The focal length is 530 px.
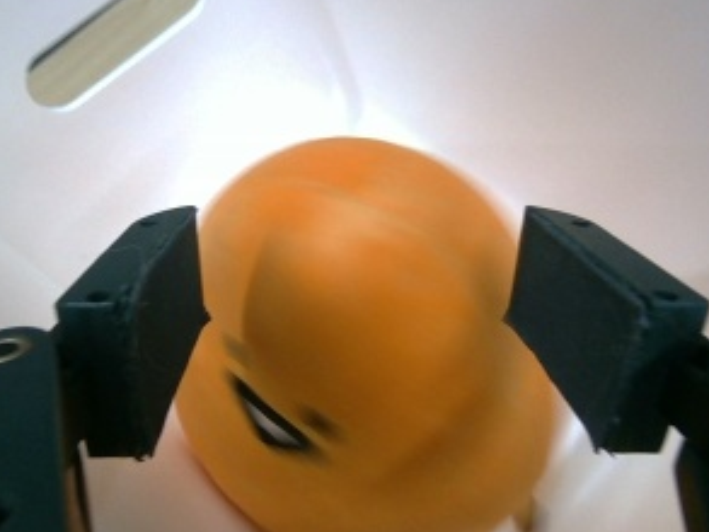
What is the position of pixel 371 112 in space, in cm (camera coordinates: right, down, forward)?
(0.9, -8.2, 28.2)

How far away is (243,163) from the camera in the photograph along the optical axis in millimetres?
280

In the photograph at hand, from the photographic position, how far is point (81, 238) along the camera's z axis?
0.229 m

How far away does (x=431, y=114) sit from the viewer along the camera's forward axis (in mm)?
255

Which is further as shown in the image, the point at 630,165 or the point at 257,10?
the point at 257,10

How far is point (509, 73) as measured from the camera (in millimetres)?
206

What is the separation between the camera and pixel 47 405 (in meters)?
0.058

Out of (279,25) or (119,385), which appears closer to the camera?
(119,385)

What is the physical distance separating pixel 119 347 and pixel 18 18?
159 mm

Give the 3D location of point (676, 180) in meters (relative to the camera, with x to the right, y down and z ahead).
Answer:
(0.111, -0.030, 0.185)

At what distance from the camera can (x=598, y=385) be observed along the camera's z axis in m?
0.085

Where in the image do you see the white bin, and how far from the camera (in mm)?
[543,71], 194 mm

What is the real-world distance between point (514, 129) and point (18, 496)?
0.217 meters

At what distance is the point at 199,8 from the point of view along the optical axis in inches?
8.57

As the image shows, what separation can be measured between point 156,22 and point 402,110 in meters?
0.190

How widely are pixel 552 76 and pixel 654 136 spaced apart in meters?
0.040

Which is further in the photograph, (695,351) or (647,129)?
(647,129)

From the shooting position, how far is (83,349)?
71 millimetres
